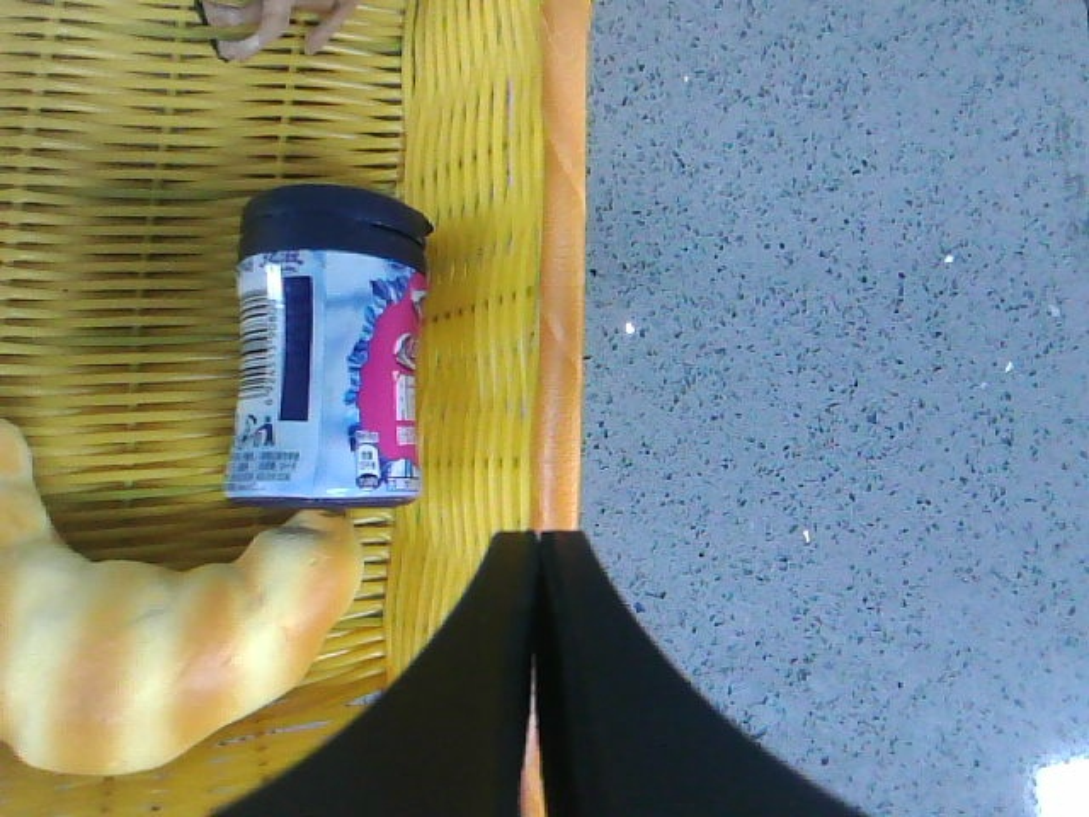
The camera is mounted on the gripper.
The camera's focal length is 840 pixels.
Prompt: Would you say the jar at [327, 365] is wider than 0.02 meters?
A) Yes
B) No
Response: A) Yes

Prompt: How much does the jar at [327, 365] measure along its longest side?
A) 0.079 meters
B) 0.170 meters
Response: A) 0.079 meters

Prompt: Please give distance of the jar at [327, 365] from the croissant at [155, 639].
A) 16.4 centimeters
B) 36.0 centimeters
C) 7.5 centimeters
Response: C) 7.5 centimeters

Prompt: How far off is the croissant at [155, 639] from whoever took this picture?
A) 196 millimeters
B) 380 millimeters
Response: A) 196 millimeters

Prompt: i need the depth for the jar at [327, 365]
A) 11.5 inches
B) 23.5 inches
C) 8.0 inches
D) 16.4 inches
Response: C) 8.0 inches

